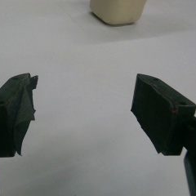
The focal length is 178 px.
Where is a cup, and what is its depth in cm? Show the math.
Position in the image: (117, 10)
Endpoints: (92, 12), (141, 12)
Apparent size = 141 - 92 = 49 px
Actual size ≈ 8.8 cm
Distance from the camera = focal length * actual size / apparent size = 178 * 8.8 / 49 = 32.0 cm
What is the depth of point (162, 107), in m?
0.084
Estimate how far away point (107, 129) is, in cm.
16.2
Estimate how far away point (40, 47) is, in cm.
24.4
